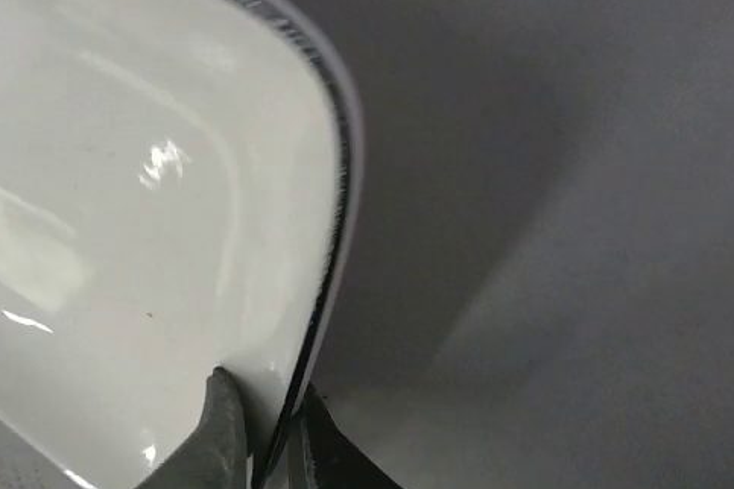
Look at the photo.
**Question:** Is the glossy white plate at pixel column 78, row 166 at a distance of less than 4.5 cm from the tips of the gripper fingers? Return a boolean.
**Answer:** False

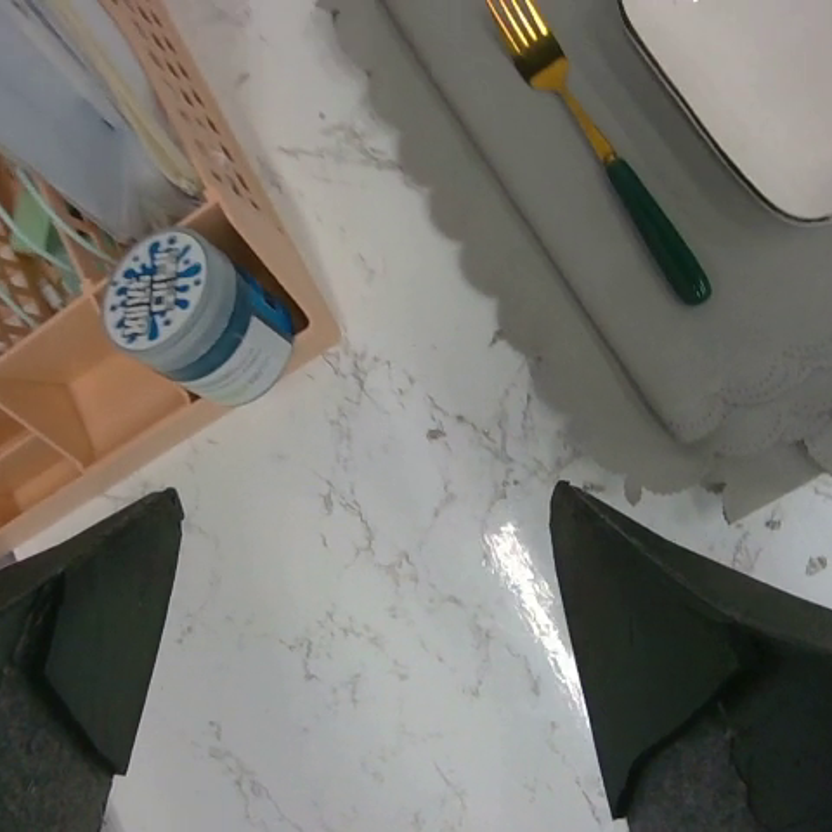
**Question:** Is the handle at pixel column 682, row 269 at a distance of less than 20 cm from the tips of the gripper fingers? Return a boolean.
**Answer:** False

